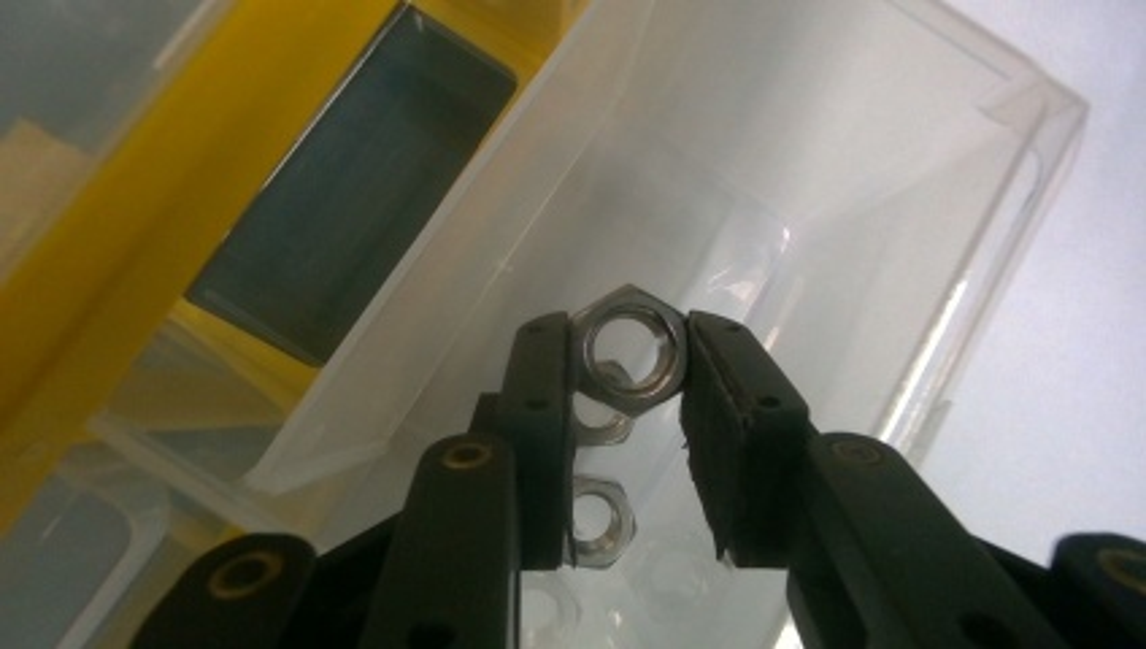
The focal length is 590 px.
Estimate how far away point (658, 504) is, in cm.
18.0
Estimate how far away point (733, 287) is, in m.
0.190
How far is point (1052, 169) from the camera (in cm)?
20.2
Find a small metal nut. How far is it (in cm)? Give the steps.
Pixel: (631, 398)
Opposite edges: (628, 285), (628, 415)
Size in pixels = 415 - 285 = 130 px
True size ≈ 2.0 cm
Distance = focal length · true size / size in pixels = 590 · 2.0 / 130 = 9.1 cm
